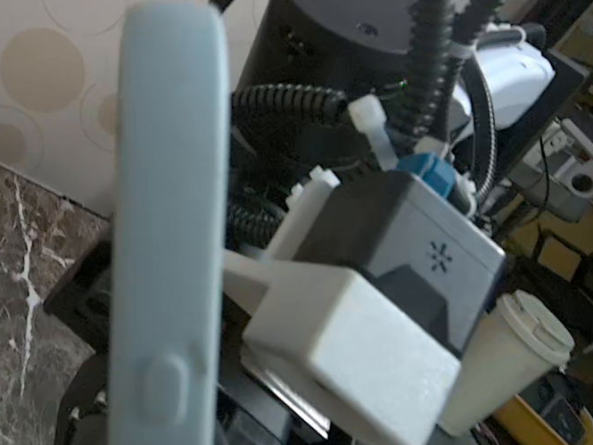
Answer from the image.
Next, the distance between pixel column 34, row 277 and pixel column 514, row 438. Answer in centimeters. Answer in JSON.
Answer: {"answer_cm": 103.2}
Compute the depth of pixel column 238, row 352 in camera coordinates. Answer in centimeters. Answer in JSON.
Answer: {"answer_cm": 19.0}
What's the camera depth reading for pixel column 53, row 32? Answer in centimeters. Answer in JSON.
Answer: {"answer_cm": 64.2}
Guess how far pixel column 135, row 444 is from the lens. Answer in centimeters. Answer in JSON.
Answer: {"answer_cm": 6.0}
